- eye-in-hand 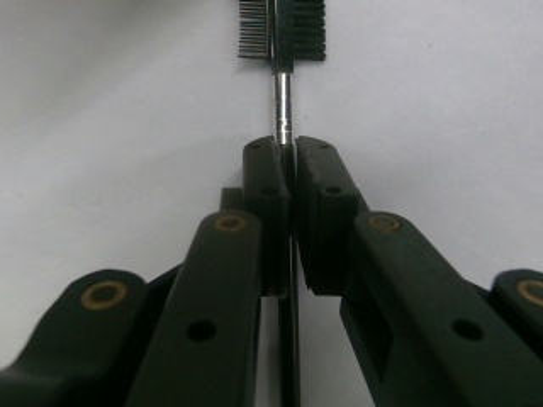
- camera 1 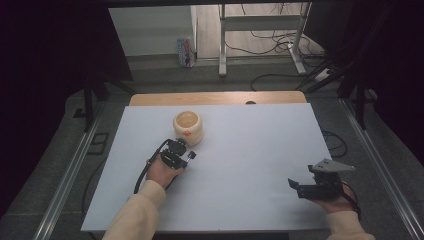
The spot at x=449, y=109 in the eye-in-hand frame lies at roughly 4.4 inches from the camera.
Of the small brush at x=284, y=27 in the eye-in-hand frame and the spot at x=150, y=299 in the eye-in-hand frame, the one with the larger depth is the small brush at x=284, y=27 in the eye-in-hand frame.
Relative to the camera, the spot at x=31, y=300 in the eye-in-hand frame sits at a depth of 4.2 inches.
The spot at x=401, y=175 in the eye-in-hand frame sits 4.3 inches from the camera.
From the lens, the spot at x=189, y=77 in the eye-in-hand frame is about 4.2 inches away.
